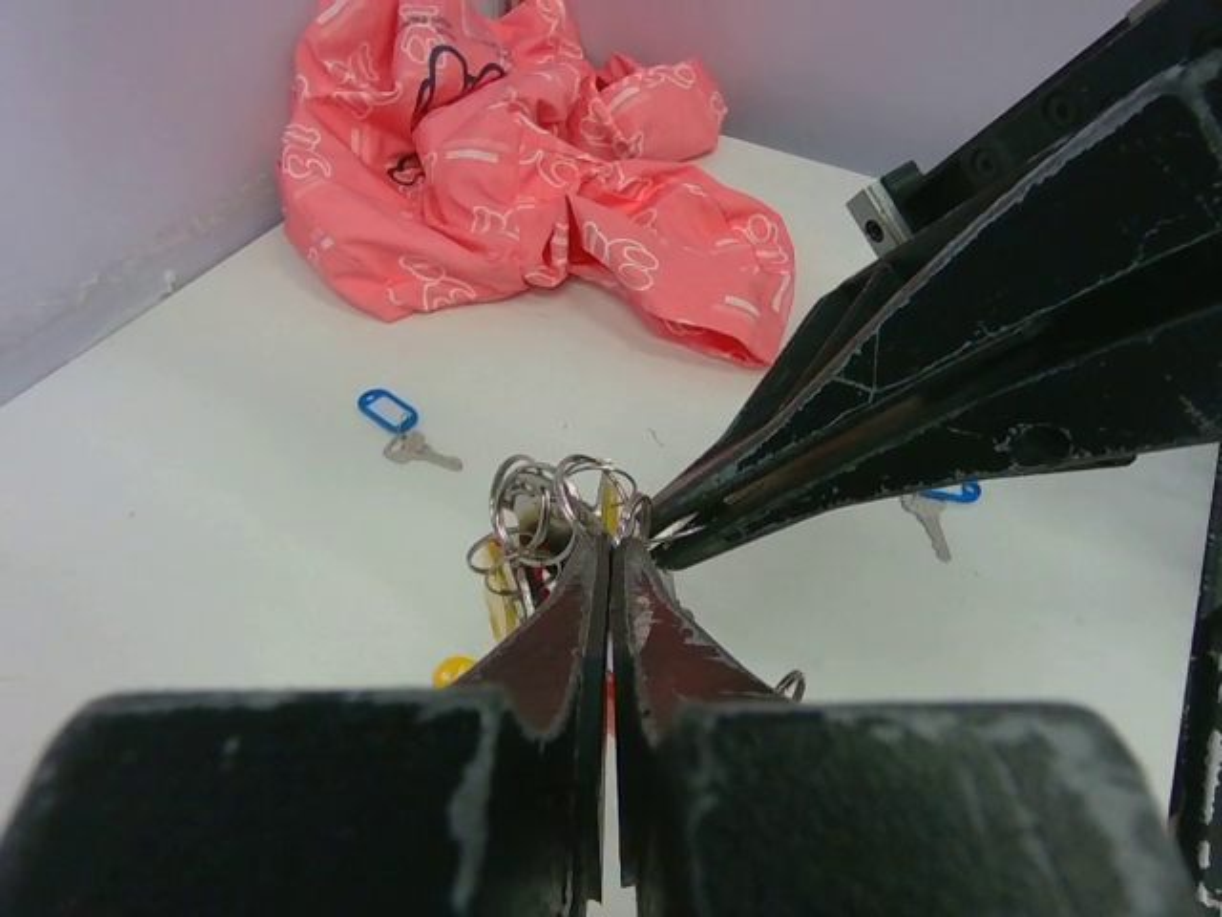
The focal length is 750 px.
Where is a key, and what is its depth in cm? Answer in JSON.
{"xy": [927, 511], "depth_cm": 43.4}
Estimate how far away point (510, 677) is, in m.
0.08
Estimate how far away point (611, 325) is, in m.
0.54
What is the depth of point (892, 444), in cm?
13.7
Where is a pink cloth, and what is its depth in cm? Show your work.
Pixel: (464, 163)
Edge pixels: (284, 137), (735, 192)
Span in the image = √((735 − 284)² + (192 − 137)²) = 454 px
Real span ≈ 34.7 cm
Distance from the camera = focal length × real span / span in the image = 750 × 34.7 / 454 = 57.3 cm
